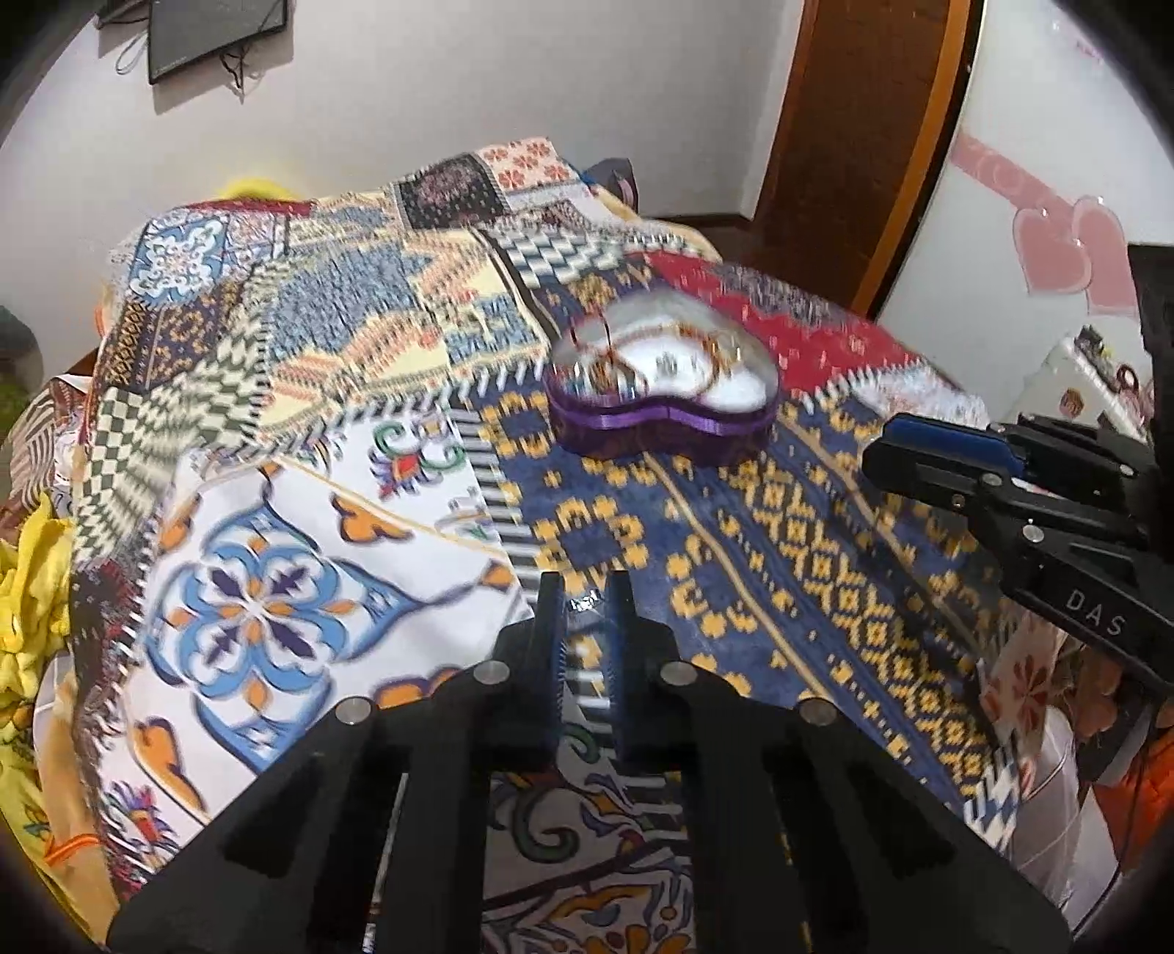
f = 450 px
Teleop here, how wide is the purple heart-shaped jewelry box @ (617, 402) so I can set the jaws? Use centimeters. 9.9
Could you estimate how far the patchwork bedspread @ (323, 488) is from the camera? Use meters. 0.176
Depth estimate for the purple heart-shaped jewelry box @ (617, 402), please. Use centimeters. 17.4
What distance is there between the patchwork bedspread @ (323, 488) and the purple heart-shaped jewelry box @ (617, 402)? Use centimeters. 13.3
